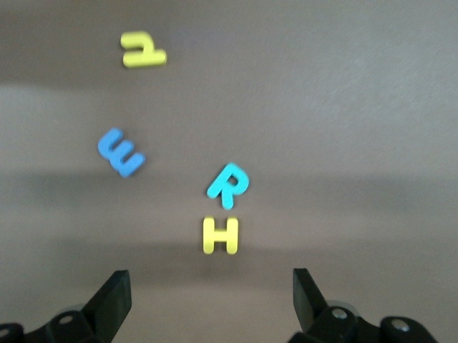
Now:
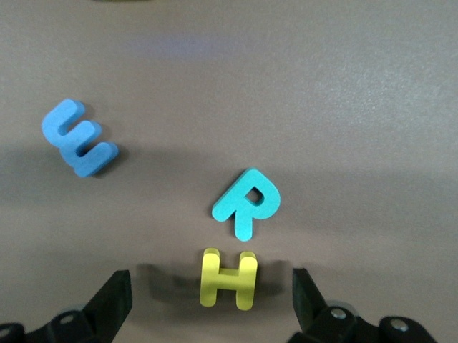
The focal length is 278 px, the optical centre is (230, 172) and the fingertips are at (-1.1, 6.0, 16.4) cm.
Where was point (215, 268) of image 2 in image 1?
[212, 228]
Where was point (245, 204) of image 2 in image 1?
[227, 186]
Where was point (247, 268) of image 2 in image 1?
[232, 227]
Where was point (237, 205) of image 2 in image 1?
[222, 187]
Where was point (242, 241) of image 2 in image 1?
[227, 210]
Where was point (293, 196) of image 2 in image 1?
[258, 178]
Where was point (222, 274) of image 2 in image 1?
[216, 231]
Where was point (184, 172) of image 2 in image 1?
[188, 168]
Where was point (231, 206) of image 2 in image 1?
[218, 188]
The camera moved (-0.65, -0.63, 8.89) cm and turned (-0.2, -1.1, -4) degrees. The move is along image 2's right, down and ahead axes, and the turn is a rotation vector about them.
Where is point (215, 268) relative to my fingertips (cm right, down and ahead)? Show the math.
In image 1: (212, 228)
Lens distortion: small
Without the rotation = (212, 228) rotated by (0.2, 1.1, 4) degrees = (214, 226)
Parallax in y = 226 − 268 = -42 px
Pixels from centre = 226 − 172 = 54 px
Depth = (focal length × move down − pixels from centre × move ahead) / parallax = (278 × (-0.63) − 54 × 8.89) / (-42) = (-175.14 − 480.06) / (-42) = -655.2 / (-42) = 15.6 cm
Right of the camera = (x − centre x) × depth / focal length = (215 − 230) × 15.6 / 278 = -0.8 cm
Down from the camera = (y − centre y) × depth / focal length = (268 − 172) × 15.6 / 278 = 5.4 cm
From the fingertips = (right, down, depth) − fingertips = (-0.8, 5.4, 15.6) − (-1.1, 6.0, 16.4) = (0.3, -0.6, -0.8) cm
Between the fingers? yes
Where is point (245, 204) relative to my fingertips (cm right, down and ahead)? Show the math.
In image 1: (227, 186)
Lens distortion: small
Without the rotation = (227, 186) rotated by (0.2, 1.1, 4) degrees = (231, 185)
Parallax in y = 185 − 204 = -19 px
Pixels from centre = 185 − 172 = 13 px
Depth = (focal length × move down − pixels from centre × move ahead) / parallax = (278 × (-0.63) − 13 × 8.89) / (-19) = (-175.14 − 115.57) / (-19) = -290.71 / (-19) = 15.3 cm
Right of the camera = (x − centre x) × depth / focal length = (245 − 230) × 15.3 / 278 = 0.8 cm
Down from the camera = (y − centre y) × depth / focal length = (204 − 172) × 15.3 / 278 = 1.8 cm
From the fingertips = (right, down, depth) − fingertips = (0.8, 1.8, 15.3) − (-1.1, 6.0, 16.4) = (1.9, -4.2, -1.1) cm
Between the fingers? no
